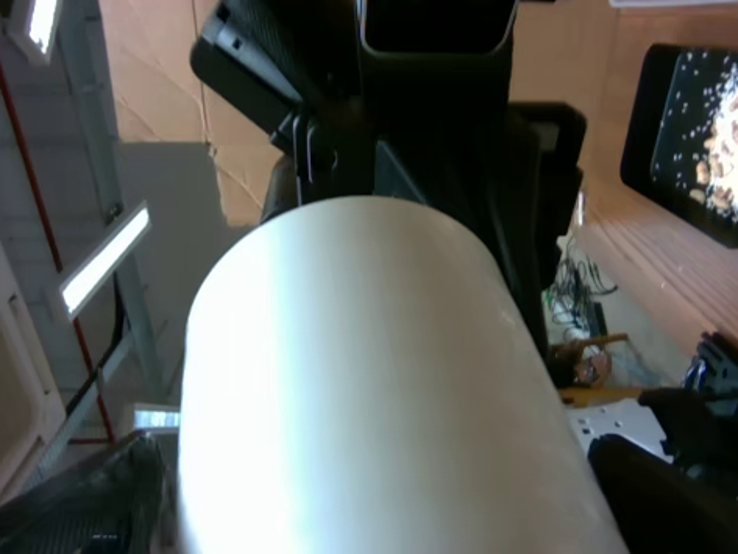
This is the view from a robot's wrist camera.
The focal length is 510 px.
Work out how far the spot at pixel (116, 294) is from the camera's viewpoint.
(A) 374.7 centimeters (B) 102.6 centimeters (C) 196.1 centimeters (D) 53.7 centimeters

A

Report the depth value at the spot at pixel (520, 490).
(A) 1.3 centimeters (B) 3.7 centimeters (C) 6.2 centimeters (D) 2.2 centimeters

C

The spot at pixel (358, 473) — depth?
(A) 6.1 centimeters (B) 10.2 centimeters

A

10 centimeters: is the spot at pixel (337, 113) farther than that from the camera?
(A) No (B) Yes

B

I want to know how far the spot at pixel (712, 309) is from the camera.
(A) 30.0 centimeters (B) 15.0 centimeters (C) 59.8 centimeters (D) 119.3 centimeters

C

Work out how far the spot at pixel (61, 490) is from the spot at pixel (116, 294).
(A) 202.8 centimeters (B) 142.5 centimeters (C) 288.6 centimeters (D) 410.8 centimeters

D

